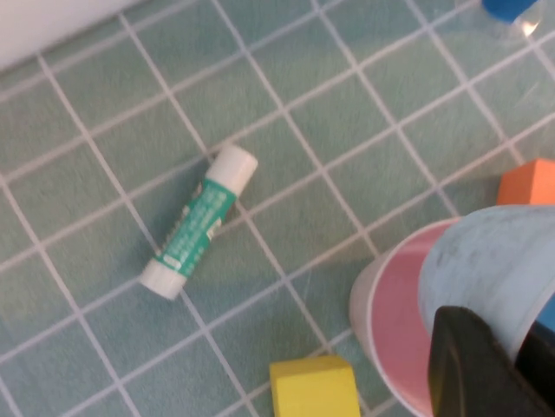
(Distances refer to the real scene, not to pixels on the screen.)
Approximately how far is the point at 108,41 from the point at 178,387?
0.187 meters

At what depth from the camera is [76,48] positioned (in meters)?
0.289

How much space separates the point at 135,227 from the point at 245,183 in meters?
0.061

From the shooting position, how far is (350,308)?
26.2 centimetres

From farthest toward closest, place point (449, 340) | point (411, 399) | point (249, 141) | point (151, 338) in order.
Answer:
point (249, 141)
point (151, 338)
point (411, 399)
point (449, 340)

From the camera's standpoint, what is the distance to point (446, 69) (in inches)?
11.96

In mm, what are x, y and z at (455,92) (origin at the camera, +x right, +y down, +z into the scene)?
(100, -69, 302)

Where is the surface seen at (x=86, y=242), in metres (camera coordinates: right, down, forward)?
(-0.098, 0.014, 0.271)

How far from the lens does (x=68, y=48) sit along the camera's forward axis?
288 millimetres

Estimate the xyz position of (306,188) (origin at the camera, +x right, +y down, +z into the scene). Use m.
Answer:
(0.015, -0.014, 0.285)

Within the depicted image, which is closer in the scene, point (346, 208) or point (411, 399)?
point (411, 399)

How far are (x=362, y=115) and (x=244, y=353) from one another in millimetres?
143

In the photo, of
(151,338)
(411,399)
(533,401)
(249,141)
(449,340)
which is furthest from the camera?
(249,141)

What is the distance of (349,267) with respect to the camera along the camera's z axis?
0.916ft

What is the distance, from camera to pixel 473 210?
0.290 metres

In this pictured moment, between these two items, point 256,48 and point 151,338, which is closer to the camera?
point 151,338

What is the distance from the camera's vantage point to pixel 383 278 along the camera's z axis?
195mm

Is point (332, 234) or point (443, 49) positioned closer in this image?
point (332, 234)

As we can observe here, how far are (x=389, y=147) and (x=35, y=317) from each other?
8.04 inches

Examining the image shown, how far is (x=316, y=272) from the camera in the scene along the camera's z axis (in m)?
0.278

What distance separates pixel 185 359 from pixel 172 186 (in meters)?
0.089

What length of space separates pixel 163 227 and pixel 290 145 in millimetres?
81

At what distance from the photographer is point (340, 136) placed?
0.291 metres
